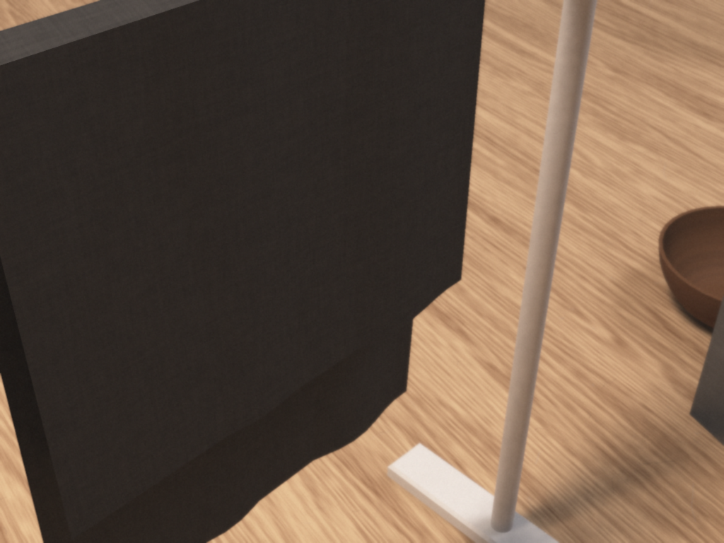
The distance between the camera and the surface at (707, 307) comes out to 74.2 centimetres.
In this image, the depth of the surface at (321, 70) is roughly 31.6 centimetres.
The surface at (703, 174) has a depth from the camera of 96.6 centimetres.
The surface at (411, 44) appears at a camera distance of 34.0 centimetres.
